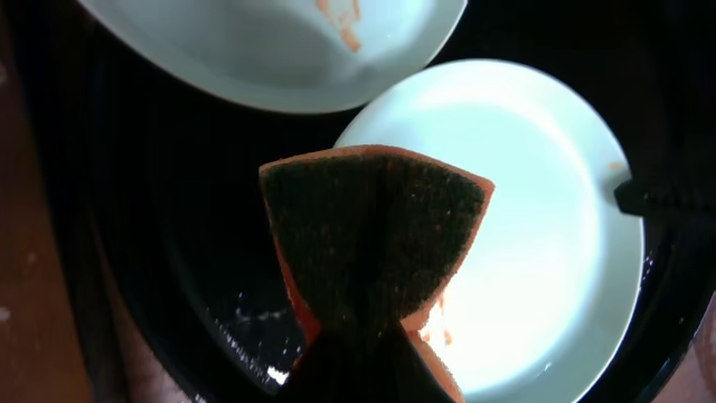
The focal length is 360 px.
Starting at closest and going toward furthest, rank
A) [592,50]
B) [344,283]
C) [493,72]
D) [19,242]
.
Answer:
[344,283]
[19,242]
[493,72]
[592,50]

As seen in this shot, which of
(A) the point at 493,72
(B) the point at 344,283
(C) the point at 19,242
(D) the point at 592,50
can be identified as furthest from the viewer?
(D) the point at 592,50

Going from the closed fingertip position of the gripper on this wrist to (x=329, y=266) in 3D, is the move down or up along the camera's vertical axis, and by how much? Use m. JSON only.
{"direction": "up", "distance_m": 0.020}

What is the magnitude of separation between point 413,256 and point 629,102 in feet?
0.76

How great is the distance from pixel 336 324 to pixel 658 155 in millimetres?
267

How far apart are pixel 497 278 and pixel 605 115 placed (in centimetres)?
12.6

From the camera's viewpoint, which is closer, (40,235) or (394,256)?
(394,256)

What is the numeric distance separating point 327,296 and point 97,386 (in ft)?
0.44

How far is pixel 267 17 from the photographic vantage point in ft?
0.53

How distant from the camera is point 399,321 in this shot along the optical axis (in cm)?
7.8

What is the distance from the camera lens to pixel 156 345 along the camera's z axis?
0.14 meters

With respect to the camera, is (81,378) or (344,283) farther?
(81,378)

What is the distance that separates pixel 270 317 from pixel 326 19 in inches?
5.46

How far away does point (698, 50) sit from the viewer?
241mm

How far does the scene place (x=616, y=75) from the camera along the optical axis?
0.23m

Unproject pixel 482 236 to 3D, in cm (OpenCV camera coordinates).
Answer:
(6.6, 1.9, 19.9)

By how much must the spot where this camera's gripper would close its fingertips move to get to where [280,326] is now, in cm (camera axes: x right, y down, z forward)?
(-3.7, 2.3, 7.3)

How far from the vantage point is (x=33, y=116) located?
137 mm

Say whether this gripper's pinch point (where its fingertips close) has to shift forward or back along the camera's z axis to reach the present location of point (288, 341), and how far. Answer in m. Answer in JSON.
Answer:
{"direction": "forward", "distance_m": 0.074}

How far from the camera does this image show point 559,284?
8.45 inches

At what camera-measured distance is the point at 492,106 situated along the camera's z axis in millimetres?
194

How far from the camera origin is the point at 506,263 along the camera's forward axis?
204mm

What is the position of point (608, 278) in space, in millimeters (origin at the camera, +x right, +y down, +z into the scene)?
(147, 45, 215)

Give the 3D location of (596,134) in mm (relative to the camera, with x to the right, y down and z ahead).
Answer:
(130, -38, 200)

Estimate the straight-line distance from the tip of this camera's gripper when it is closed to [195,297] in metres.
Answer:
0.09

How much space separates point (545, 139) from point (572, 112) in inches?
0.75

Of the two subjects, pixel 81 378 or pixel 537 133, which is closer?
pixel 81 378
